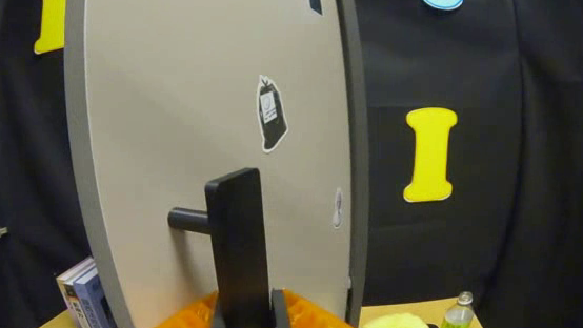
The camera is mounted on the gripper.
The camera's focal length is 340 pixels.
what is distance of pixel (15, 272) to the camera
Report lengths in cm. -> 85.5 centimetres
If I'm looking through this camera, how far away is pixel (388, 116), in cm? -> 95.9 centimetres
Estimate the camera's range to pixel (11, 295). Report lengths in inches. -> 32.1 inches
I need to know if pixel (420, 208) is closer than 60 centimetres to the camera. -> no
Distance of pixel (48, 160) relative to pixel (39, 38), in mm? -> 437 millimetres
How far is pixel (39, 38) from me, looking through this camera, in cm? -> 77.2 centimetres
